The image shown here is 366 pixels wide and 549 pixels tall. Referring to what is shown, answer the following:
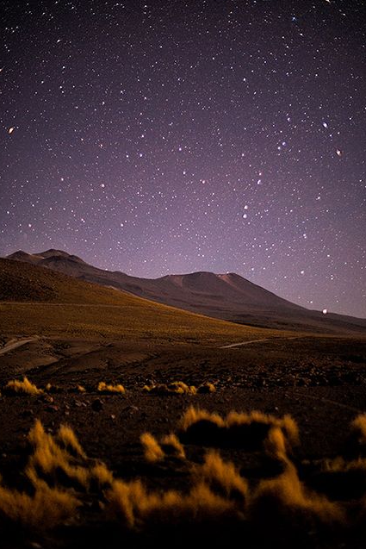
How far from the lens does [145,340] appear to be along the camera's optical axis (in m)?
33.4

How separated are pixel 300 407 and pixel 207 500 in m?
4.89

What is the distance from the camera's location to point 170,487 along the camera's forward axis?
3.93 m

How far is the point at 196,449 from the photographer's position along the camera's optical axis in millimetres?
5173

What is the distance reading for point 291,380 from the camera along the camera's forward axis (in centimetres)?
1211

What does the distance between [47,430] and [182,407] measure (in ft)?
10.0

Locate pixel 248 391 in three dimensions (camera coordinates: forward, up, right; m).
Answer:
(9.64, -3.45, 1.92)

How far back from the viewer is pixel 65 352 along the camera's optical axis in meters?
23.2

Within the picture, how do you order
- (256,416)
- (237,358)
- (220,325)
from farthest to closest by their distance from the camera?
(220,325) → (237,358) → (256,416)

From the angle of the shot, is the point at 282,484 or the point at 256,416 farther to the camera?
the point at 256,416

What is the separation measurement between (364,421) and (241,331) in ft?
162

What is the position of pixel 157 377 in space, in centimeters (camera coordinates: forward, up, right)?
(1515, -477, -120)

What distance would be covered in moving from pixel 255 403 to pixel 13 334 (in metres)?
30.3

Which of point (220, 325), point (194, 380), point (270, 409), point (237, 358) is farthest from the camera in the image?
point (220, 325)

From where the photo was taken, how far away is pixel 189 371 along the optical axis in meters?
16.5

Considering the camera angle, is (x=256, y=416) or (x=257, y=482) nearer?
(x=257, y=482)

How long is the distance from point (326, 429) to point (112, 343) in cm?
2307

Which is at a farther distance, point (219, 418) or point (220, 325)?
point (220, 325)

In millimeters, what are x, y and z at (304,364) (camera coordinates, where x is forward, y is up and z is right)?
(18628, -5109, 6900)

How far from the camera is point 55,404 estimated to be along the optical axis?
798cm

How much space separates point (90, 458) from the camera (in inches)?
188

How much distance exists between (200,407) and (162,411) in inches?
36.6

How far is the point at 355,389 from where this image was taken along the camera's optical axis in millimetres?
9400
